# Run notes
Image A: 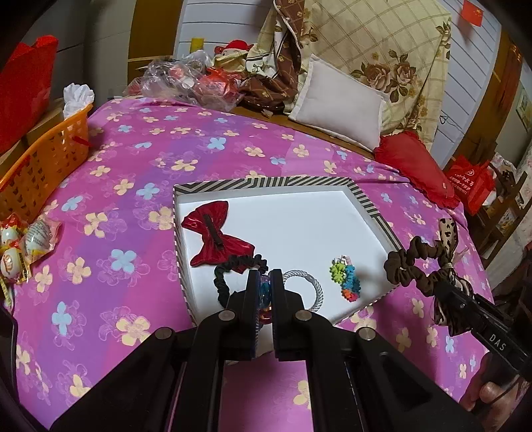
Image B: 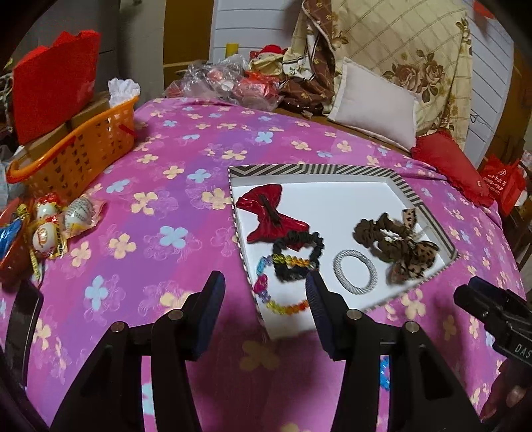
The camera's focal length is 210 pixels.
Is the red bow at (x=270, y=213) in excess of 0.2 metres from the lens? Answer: Yes
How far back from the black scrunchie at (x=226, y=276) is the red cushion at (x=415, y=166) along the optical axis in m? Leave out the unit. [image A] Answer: 0.365
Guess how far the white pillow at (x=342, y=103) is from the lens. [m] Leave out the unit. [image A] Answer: 0.697
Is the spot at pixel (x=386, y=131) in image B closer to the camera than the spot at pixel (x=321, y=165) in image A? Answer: No
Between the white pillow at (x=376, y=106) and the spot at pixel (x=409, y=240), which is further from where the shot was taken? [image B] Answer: white pillow at (x=376, y=106)
